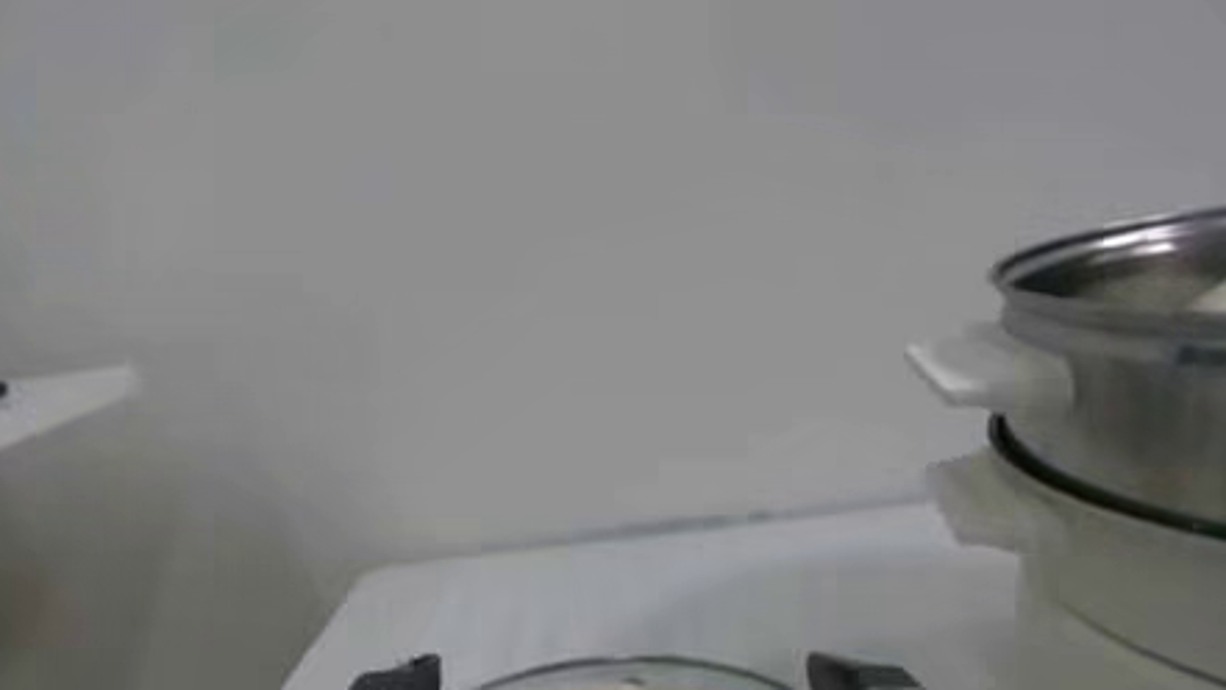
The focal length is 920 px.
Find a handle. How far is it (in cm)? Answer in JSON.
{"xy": [988, 371], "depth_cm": 34.5}
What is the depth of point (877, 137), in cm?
65.2
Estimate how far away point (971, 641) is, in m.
0.520
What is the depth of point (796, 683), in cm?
51.0
